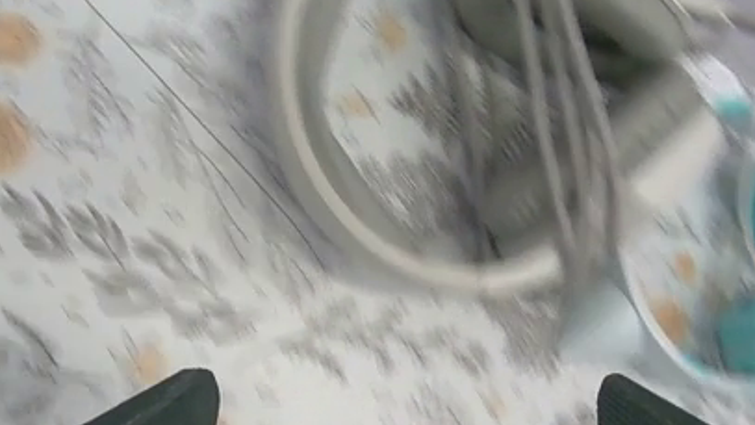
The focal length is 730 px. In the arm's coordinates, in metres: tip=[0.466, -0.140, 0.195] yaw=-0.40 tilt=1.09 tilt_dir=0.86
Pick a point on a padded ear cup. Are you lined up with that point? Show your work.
Padded ear cup: pixel (631, 17)
Going straight down, the gripper lands at: (190, 389)
Offset right in the image ≈ 0.153 m
Offset up in the image ≈ 0.158 m
Image right, in the arm's axes = (cos(yaw), sin(yaw)) = (cos(-0.40), sin(-0.40)) = (0.921, -0.389)
Image up, in the arm's axes = (-sin(yaw), cos(yaw)) = (0.389, 0.921)
Move = offset right × image right + offset up × image up = 0.153 × (0.921, -0.389) + 0.158 × (0.389, 0.921) = (0.202, 0.086) m
Target = tip + move = (0.466, -0.140) + (0.202, 0.086) = (0.668, -0.054) m
Length of the move = √(0.202² + 0.086²) = 0.220 m
Lined up (within 0.02 m)? 0.220 ≥ 0.02, so no
